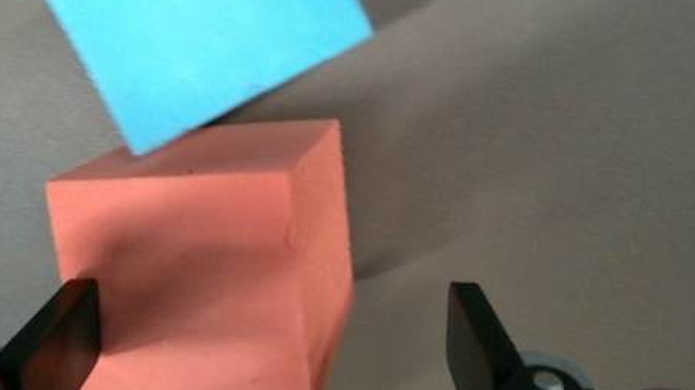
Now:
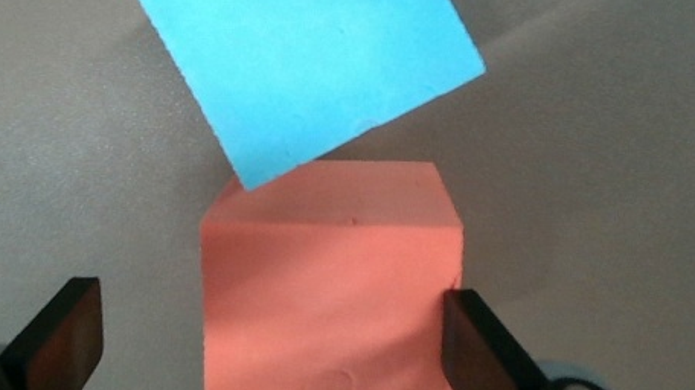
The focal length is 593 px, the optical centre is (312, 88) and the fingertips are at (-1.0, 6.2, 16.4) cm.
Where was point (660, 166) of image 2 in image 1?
[580, 140]
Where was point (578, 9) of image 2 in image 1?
out of view
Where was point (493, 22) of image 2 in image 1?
out of view
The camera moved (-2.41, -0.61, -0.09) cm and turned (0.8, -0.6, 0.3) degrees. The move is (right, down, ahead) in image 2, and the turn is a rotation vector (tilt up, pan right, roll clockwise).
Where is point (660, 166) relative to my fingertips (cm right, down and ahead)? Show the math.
Same point in image 1: (580, 140)
Lens distortion: small
Corrected for the turn = (580, 140) rotated by (-0.8, 0.6, -0.3) degrees = (588, 147)
Disparity in x = 588 - 660 = -72 px
Pixels from centre = 588 - 312 = 276 px
Depth = (focal length × move right - pixels from centre × move ahead) / disparity = (593 × (-2.41) - 276 × (-0.09)) / (-72) = (-1429.13 - (-24.84)) / (-72) = -1404.29 / (-72) = 19.5 cm
Right of the camera = (x - centre x) × depth / focal length = (660 - 312) × 19.5 / 593 = 11.4 cm
Down from the camera = (y - centre y) × depth / focal length = (166 - 88) × 19.5 / 593 = 2.6 cm
From the fingertips = (right, down, depth) - fingertips = (11.4, 2.6, 19.5) - (-1.0, 6.2, 16.4) = (12.4, -3.6, 3.1) cm
If I closed now, would that point be between the fingertips? no
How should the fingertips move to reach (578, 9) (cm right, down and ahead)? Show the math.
Same point in image 1: out of view, so can't triangulate
Estimated depth ≈ 18.3 cm
Right of the camera = (x - centre x) × depth / focal length = (578 - 312) × 18.3 / 593 = 8.2 cm
Down from the camera = (y - centre y) × depth / focal length = (9 - 88) × 18.3 / 593 = -2.4 cm
From the fingertips = (right, down, depth) - fingertips = (8.2, -2.4, 18.3) - (-1.0, 6.2, 16.4) = (9.2, -8.6, 1.9) cm
If I closed now, would that point be between the fingertips? no
